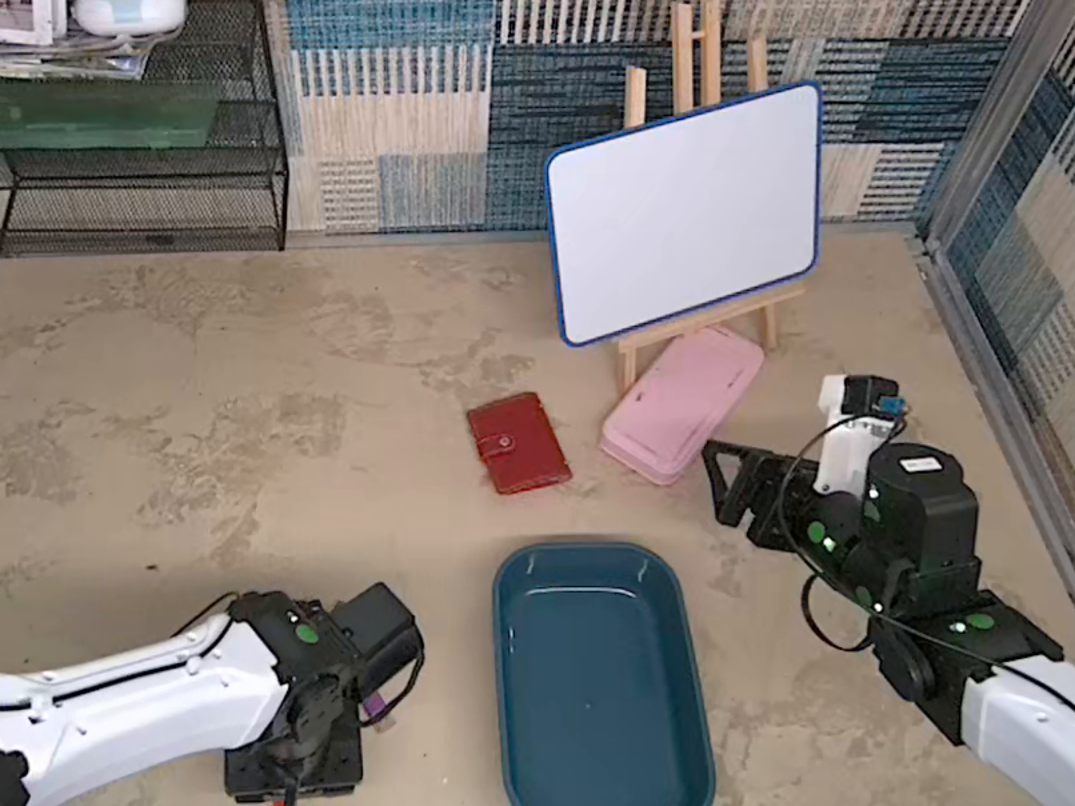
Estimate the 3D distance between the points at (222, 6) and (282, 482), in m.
0.471
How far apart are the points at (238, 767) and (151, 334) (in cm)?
54.4
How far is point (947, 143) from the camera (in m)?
1.183
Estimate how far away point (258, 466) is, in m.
1.037
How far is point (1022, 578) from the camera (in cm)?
95.5
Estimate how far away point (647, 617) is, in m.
0.911
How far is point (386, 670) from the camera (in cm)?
70.7
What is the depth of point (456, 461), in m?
1.035
